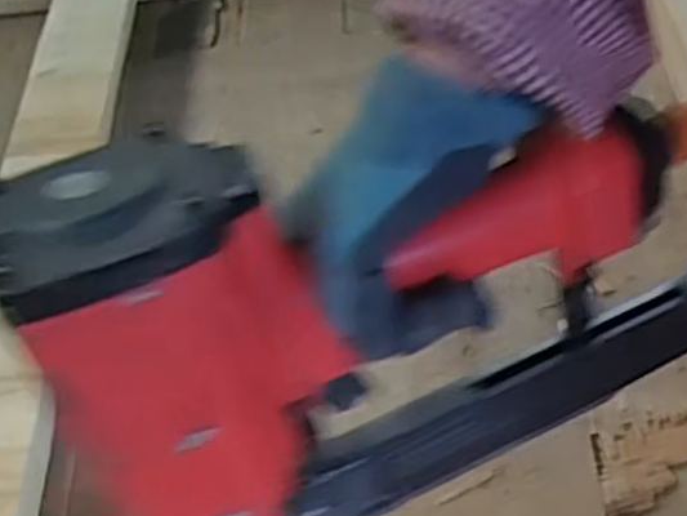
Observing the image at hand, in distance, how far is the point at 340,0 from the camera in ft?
2.872

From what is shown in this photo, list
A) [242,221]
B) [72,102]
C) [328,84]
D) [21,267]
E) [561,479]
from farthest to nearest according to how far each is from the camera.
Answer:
[328,84], [72,102], [561,479], [242,221], [21,267]

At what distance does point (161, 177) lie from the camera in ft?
0.959

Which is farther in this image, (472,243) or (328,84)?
(328,84)

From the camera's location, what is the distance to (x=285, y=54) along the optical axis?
0.838 meters

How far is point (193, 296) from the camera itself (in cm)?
28.5

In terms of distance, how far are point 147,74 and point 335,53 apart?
7.04 inches

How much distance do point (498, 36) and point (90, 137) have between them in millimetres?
478

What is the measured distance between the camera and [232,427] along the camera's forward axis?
324 millimetres

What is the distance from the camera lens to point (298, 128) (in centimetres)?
76.3

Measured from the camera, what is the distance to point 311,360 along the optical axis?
0.346m

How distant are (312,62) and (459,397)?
1.641ft

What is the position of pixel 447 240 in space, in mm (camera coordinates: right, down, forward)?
(42, -7, 346)

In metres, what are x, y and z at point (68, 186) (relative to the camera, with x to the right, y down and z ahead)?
(-0.087, -0.023, 0.290)

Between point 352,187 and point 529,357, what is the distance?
0.165m

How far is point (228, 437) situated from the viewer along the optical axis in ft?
1.064

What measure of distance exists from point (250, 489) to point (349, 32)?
60.8cm

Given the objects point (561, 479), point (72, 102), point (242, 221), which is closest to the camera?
point (242, 221)

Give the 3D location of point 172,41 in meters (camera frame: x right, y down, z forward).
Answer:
(-0.168, -0.216, 0.886)

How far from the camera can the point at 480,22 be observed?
0.285 m

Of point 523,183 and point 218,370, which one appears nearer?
point 218,370

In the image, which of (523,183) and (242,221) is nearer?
(242,221)

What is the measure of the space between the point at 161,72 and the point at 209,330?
60.1cm
